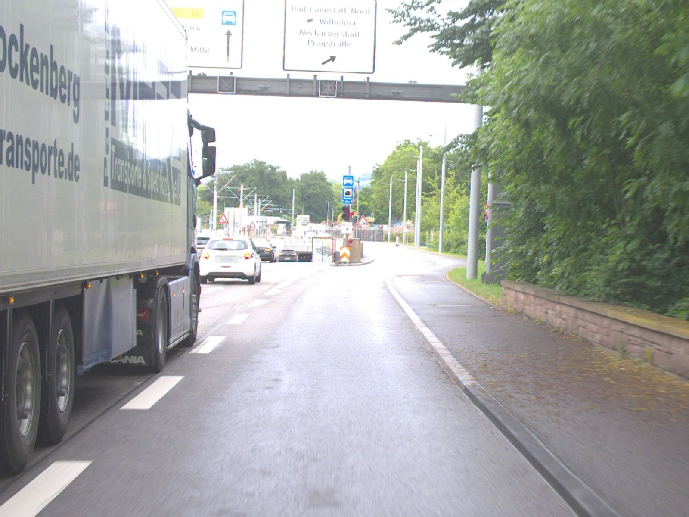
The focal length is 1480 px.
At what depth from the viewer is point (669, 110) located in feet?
61.4

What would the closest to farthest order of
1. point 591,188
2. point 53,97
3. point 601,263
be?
point 53,97, point 591,188, point 601,263

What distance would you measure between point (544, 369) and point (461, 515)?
26.4ft

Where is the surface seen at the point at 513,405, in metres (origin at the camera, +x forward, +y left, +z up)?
(12.88, -1.47, -1.27)

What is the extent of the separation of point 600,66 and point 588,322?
344 centimetres

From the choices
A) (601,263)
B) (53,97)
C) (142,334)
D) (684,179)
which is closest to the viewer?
(53,97)

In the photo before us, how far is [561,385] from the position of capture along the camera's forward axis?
14475mm

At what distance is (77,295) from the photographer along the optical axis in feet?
34.0

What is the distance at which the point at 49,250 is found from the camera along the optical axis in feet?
30.0

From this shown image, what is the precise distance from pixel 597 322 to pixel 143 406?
8.17m

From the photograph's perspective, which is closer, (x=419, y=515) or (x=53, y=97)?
(x=419, y=515)

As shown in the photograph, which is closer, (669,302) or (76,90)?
(76,90)

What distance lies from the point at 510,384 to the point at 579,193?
713cm

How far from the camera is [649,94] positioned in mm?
18365

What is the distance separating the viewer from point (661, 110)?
18024 millimetres

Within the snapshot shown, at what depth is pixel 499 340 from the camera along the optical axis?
20760mm

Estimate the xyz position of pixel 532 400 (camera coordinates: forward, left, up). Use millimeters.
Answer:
(13185, -1678, -1254)

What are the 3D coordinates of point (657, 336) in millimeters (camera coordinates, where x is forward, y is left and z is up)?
(15842, -3364, -828)

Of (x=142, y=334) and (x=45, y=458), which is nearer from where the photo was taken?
(x=45, y=458)

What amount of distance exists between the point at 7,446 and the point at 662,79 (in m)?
11.1

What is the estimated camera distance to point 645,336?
16473 mm

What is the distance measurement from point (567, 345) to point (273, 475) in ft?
34.7

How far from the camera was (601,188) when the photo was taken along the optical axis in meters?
21.3
